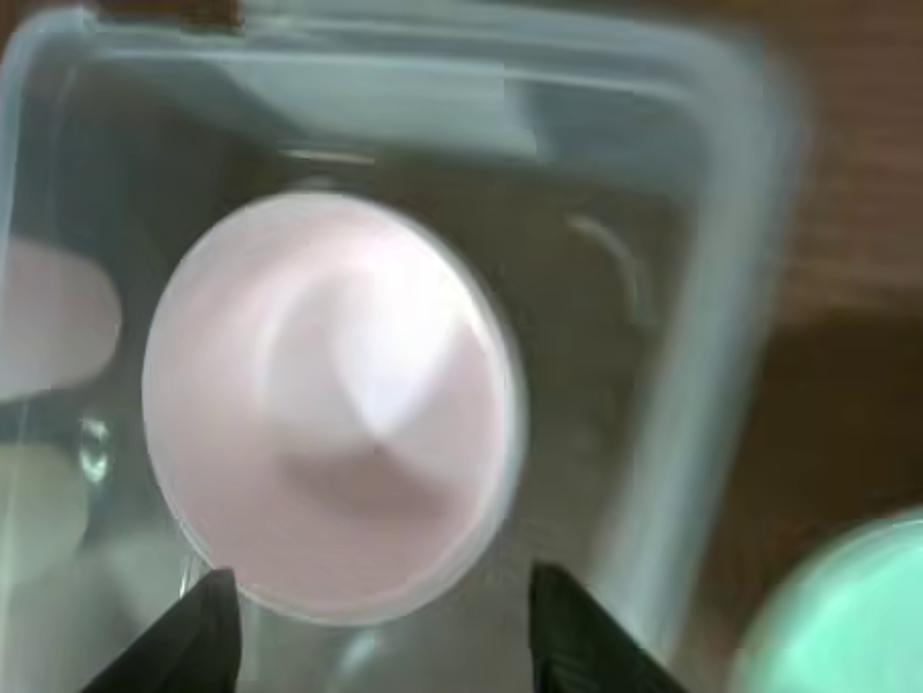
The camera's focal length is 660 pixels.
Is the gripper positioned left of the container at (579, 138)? Yes.
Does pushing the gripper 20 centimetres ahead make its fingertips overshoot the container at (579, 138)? Yes.
